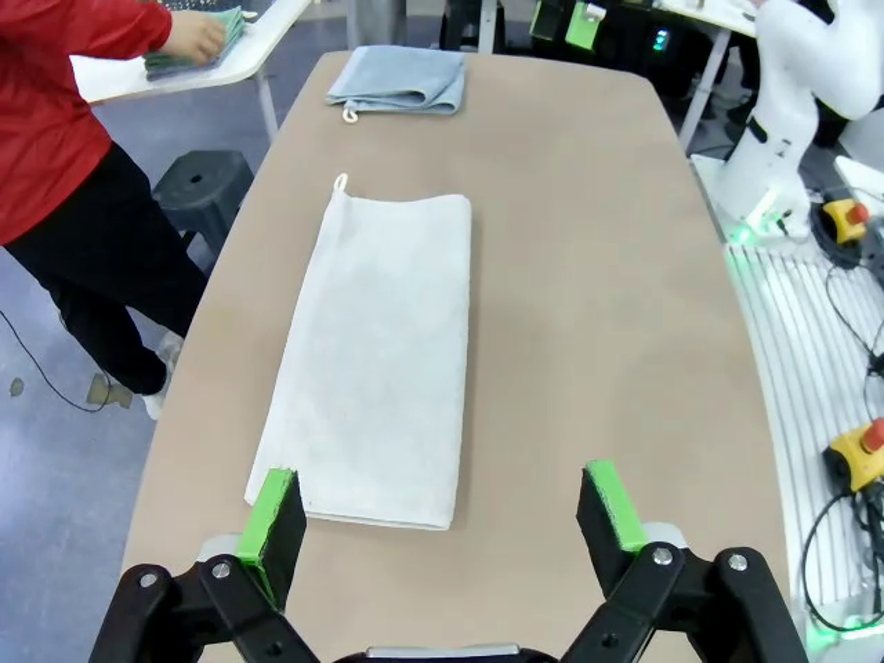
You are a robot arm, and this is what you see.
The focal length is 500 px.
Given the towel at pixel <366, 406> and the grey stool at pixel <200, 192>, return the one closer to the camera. The towel.
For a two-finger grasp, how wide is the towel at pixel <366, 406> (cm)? 17.0 cm.
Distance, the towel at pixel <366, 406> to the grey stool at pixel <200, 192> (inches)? 44.7 in.
